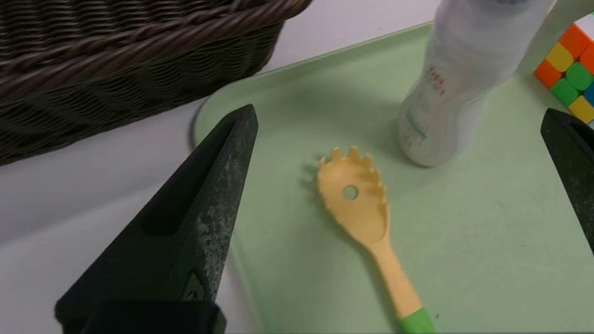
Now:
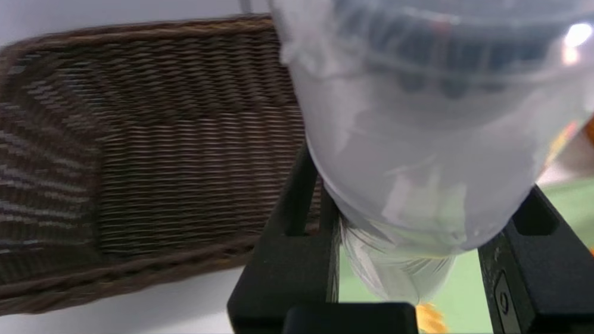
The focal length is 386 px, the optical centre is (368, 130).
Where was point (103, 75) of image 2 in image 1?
out of view
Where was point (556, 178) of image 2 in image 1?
hidden
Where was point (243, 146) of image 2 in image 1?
[80, 16]
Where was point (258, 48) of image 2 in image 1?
out of view
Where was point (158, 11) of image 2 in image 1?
out of view
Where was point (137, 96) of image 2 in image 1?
out of view
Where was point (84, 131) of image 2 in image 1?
out of view
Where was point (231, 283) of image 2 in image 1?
[87, 182]
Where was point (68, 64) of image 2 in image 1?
out of view
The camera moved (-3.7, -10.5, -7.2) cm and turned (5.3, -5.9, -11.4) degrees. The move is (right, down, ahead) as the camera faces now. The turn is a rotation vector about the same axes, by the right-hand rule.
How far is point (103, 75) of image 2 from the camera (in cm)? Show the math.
Match in image 1: out of view, so can't triangulate
Depth by eye ≈ 31.5 cm
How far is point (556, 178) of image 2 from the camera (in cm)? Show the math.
Match in image 1: hidden, so can't triangulate
Depth by eye ≈ 40.1 cm
